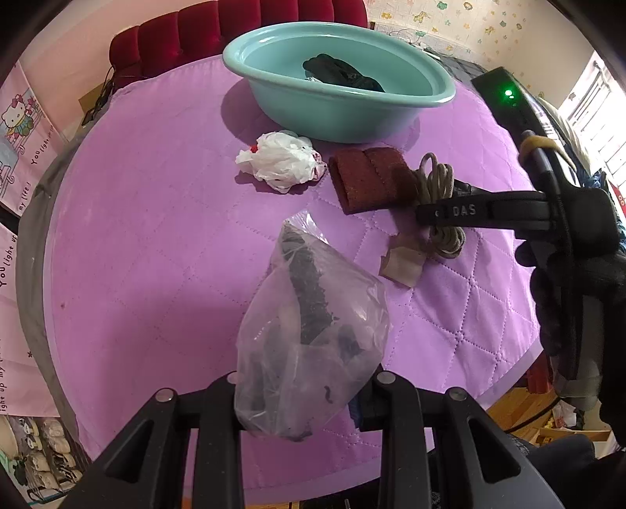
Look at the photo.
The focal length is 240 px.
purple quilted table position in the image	(156, 235)
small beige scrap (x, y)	(403, 262)
